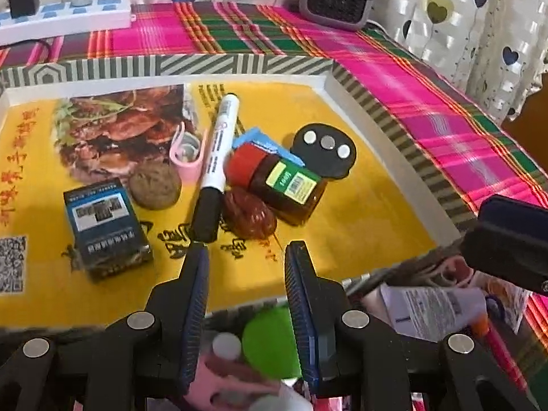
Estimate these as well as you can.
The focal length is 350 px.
Down or up in the picture: which way must the pink clip located at x=187, y=152 go to end up at the white marker pen located at x=206, y=216?
=> down
For a robot that picked up the white marker pen located at x=206, y=216, which way would it carry it to reach the small brown bottle located at x=289, y=188, left or right in the frame?
=> right
In this wrist-camera shot, is the pink clip located at x=187, y=152 to the right or the left of the small brown bottle located at x=289, y=188?
=> left
